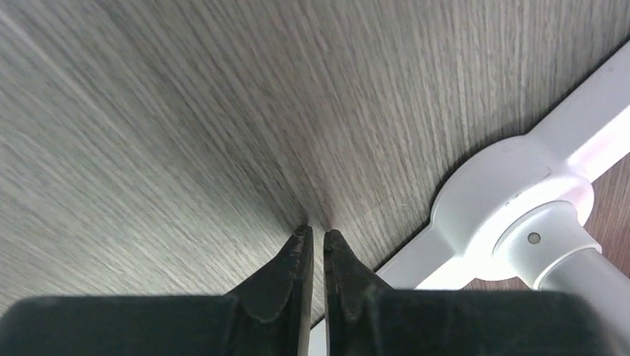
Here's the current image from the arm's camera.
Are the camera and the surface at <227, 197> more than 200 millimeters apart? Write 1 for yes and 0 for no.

0

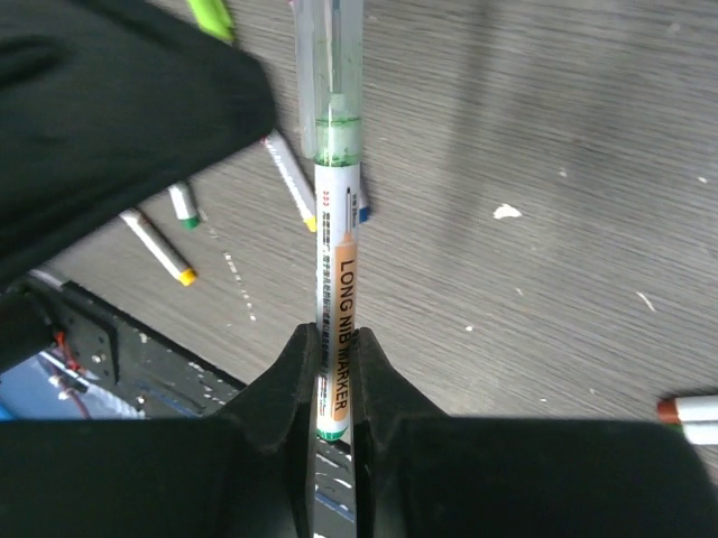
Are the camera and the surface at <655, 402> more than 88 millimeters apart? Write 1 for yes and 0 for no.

1

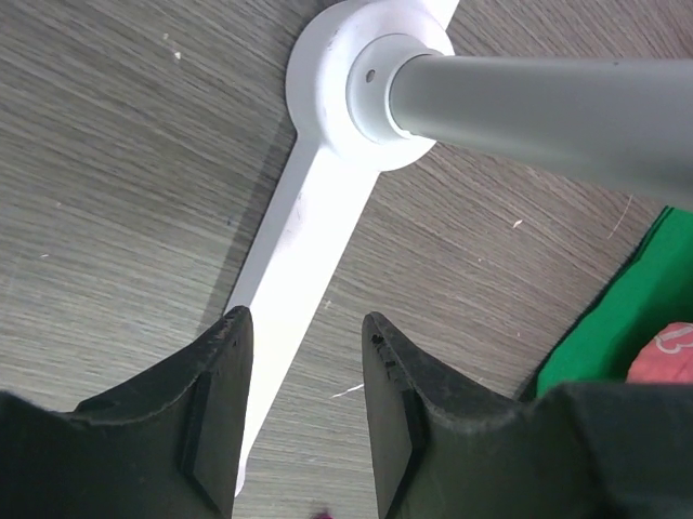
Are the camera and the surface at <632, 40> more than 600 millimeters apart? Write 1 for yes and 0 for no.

0

